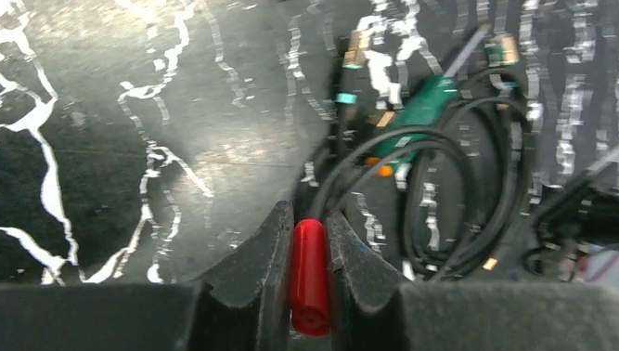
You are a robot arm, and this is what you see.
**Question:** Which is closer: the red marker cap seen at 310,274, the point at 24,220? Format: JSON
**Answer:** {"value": "red marker cap seen at 310,274"}

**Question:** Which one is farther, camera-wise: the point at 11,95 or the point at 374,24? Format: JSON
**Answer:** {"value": "point at 374,24"}

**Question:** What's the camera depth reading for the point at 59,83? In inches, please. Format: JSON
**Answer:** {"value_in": 6.5}

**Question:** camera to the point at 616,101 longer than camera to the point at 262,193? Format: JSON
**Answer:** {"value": true}

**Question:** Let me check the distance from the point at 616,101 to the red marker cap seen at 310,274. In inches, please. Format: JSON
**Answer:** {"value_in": 21.8}

